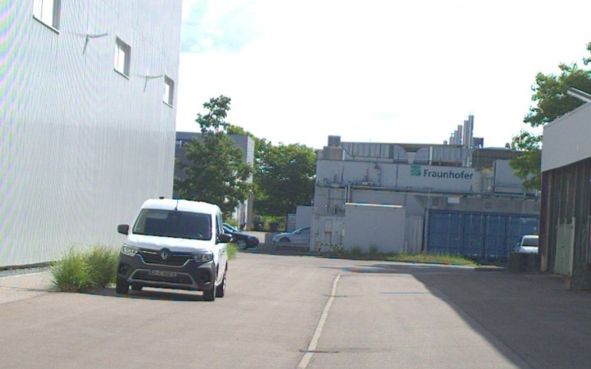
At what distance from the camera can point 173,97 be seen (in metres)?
77.7

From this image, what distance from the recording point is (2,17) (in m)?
42.2

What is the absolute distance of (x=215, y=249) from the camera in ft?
130

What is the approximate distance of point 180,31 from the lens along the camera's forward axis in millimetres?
77670

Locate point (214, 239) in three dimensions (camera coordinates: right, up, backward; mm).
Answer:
(-1474, -998, -40523)

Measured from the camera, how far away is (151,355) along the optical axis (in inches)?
949

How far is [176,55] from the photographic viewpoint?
7769 cm

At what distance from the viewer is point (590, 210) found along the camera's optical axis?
75.7 m

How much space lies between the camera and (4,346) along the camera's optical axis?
2317 centimetres

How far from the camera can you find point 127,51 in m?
62.7
